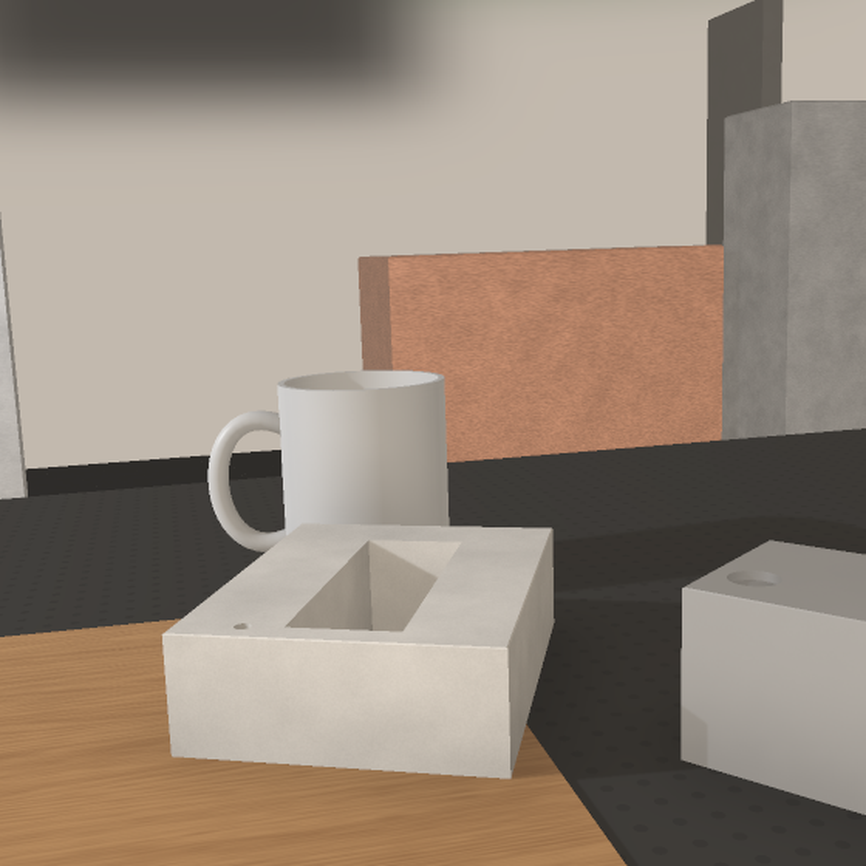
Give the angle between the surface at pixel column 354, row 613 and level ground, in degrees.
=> 90°
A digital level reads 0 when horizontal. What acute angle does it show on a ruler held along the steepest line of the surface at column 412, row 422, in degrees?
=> 90°
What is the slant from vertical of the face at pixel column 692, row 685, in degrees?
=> 0°
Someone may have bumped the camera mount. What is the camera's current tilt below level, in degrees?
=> 10°
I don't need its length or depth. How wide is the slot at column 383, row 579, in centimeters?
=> 4.1 cm
